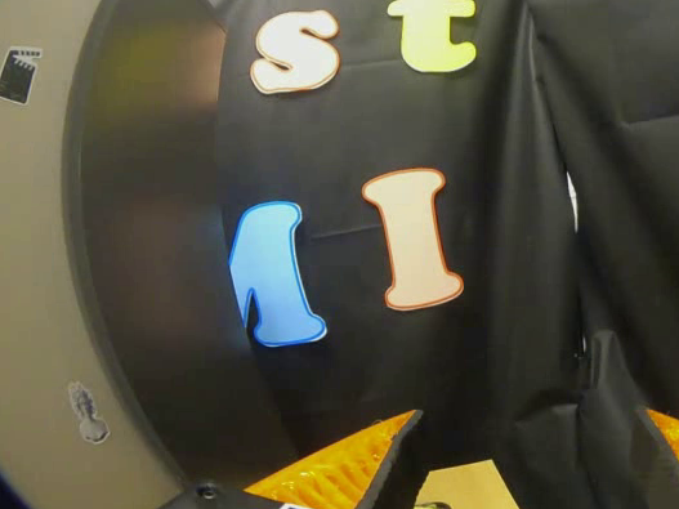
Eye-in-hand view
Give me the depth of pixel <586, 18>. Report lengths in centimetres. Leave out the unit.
58.1

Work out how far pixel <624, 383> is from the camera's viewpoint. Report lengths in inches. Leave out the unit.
25.4

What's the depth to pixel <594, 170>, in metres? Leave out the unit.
0.636

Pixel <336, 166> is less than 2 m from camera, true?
yes

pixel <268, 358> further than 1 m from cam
no

